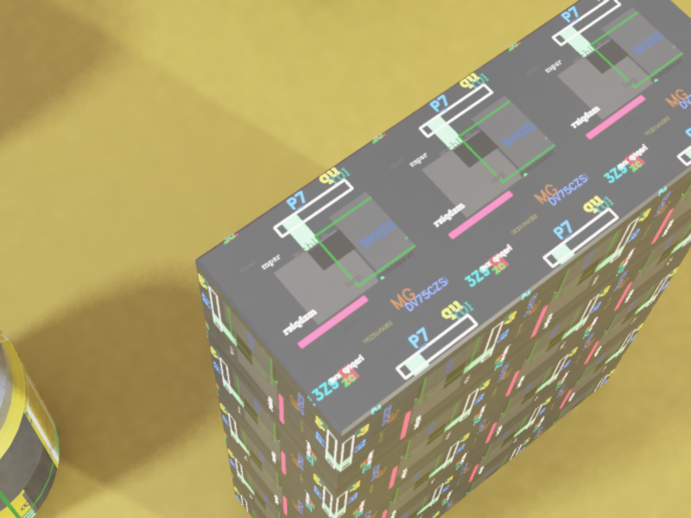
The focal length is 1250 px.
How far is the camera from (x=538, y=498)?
21.13 inches

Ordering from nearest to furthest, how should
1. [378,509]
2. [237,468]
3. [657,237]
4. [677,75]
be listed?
[677,75] < [657,237] < [378,509] < [237,468]

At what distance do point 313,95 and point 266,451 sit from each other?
0.856ft

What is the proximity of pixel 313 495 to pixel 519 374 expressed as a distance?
0.256ft

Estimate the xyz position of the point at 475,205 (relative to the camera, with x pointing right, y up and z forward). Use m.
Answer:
(0.035, 0.014, 0.338)

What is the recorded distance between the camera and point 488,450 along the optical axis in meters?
0.481

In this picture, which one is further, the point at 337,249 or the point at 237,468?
the point at 237,468

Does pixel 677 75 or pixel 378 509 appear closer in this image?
pixel 677 75

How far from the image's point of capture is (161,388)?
21.78 inches

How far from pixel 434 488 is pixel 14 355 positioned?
0.545 ft

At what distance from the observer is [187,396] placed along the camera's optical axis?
0.552m

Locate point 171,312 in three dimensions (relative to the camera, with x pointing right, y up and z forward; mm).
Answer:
(-80, -25, 570)

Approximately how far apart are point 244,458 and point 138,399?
0.111m

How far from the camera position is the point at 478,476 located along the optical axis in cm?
51.7

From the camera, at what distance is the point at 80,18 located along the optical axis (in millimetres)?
641

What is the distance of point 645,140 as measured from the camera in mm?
349

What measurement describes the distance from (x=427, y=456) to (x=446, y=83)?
27.3 cm

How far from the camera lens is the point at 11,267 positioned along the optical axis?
1.893 ft

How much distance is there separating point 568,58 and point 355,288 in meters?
0.097

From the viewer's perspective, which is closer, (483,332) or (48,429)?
(483,332)

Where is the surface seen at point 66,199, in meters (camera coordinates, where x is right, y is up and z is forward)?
(-0.133, 0.028, 0.594)

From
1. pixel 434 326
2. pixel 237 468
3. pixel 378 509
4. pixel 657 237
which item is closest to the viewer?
pixel 434 326

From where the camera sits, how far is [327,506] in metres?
0.376
